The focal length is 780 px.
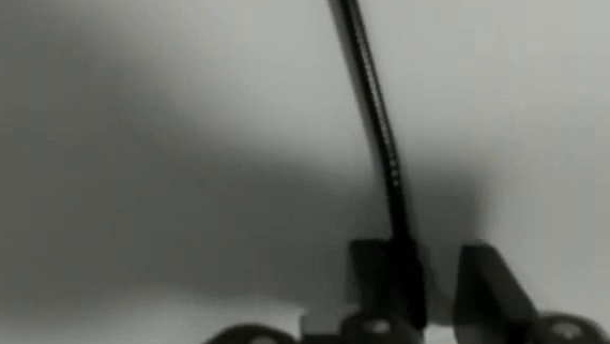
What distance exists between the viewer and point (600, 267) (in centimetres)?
17.8

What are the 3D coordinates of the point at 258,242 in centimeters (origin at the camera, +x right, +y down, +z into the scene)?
(-1.0, 1.6, 17.4)

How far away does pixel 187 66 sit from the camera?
0.161 metres

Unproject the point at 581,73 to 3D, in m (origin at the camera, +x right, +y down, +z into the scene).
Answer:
(0.056, -0.020, 0.162)

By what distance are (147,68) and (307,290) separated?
61 mm

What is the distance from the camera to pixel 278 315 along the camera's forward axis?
18.1cm

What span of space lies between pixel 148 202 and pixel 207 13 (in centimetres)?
4.3

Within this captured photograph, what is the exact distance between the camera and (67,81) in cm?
16.1

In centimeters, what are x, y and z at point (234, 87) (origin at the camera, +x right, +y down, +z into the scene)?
(-1.4, -1.7, 16.2)

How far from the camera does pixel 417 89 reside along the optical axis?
0.535 feet

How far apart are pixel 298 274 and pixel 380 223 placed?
22mm

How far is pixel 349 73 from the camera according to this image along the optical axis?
0.162m

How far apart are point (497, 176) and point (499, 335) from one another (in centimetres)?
4.2

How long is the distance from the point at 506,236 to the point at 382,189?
0.030m

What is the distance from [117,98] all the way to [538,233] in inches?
3.77

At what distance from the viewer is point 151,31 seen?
15.8 cm

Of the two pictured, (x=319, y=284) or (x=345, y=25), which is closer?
(x=345, y=25)

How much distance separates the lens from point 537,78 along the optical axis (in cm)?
16.3

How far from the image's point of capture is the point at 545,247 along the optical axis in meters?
0.176
